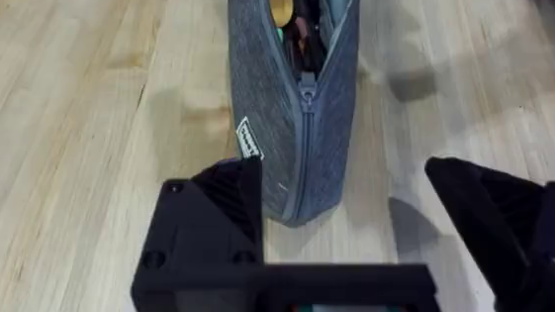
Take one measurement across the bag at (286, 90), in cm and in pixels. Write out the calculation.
Real size ≈ 9.6 cm
Edges: (231, 90), (355, 90)
Size in the image = 355 − 231 = 124 px
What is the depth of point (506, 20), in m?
0.365
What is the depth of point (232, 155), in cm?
31.2
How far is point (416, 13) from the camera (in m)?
0.378
